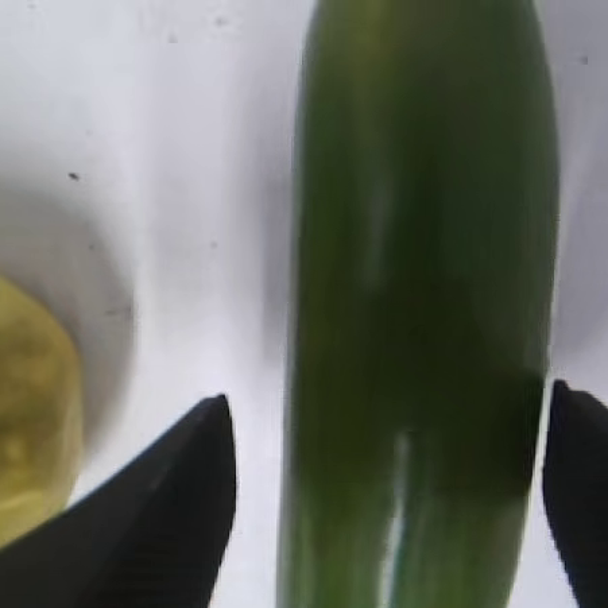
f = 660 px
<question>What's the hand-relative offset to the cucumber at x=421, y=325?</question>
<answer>Roughly 5 millimetres right, 27 millimetres up and 8 millimetres back.</answer>
